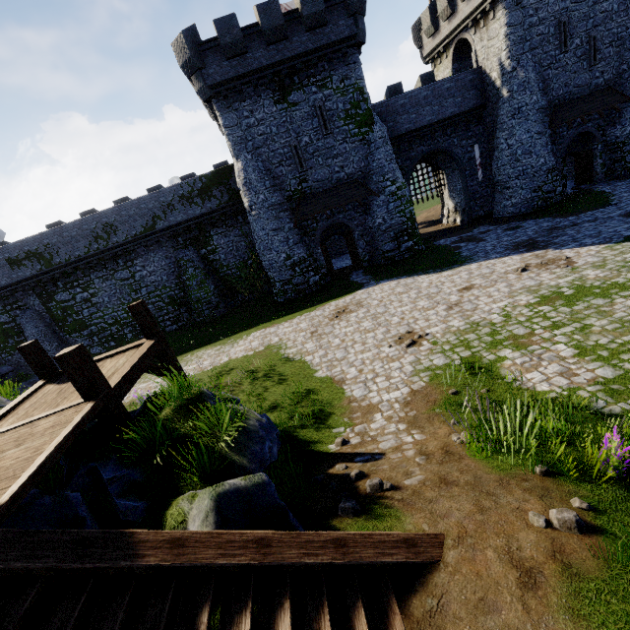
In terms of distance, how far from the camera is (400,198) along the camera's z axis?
891 inches

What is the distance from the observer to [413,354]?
1092 cm

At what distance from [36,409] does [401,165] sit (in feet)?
88.6

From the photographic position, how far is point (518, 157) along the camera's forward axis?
75.7 feet

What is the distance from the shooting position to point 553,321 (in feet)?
33.0

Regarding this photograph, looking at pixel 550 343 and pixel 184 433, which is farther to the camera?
pixel 550 343

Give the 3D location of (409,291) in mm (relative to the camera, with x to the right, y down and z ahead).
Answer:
(4900, -1193, 16250)

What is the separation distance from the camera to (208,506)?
403 centimetres

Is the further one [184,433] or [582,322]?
[582,322]

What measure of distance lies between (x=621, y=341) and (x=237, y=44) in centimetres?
2302

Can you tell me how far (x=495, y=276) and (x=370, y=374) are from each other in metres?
8.44

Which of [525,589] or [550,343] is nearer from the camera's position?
[525,589]

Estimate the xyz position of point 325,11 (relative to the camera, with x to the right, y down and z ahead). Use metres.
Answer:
(0.60, -17.74, 18.41)

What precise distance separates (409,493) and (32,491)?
227 inches

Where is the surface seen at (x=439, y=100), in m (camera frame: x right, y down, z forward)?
(9.55, -16.42, 24.16)

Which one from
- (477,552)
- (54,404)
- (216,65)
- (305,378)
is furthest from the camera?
(216,65)

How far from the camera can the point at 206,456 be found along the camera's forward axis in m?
4.82

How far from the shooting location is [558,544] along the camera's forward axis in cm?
368

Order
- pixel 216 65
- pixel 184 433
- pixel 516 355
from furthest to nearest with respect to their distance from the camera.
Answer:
pixel 216 65 → pixel 516 355 → pixel 184 433

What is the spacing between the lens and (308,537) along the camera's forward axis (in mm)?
3705

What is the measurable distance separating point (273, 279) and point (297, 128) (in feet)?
33.6

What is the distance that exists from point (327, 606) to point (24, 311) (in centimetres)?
3167

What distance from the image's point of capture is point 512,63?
70.8 ft
